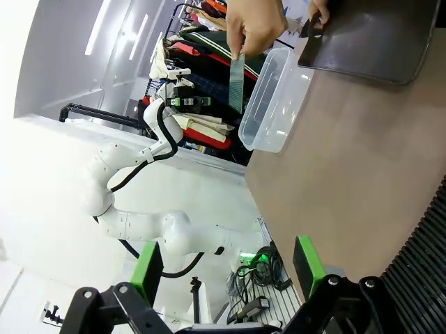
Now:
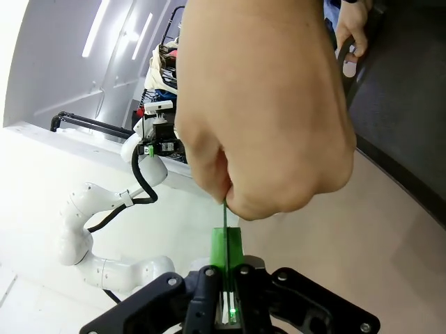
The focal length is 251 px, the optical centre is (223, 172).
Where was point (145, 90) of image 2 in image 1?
[150, 79]
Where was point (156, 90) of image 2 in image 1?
[160, 79]
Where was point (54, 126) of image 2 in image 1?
[63, 117]
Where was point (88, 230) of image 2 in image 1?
[110, 189]
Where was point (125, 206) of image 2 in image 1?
[146, 162]
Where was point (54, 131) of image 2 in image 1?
[63, 121]
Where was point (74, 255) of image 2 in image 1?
[101, 204]
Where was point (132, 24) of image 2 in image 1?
[130, 24]
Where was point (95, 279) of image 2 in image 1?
[118, 229]
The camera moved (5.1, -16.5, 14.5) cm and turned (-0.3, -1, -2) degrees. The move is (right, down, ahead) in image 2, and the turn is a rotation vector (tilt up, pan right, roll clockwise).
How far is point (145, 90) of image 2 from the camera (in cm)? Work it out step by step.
In image 1: (150, 79)
Lens distortion: too large to triangulate
Depth by eye ~ 177.6 cm
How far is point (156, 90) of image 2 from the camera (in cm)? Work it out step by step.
In image 1: (160, 79)
Lens distortion: too large to triangulate
Depth by eye ~ 172.9 cm
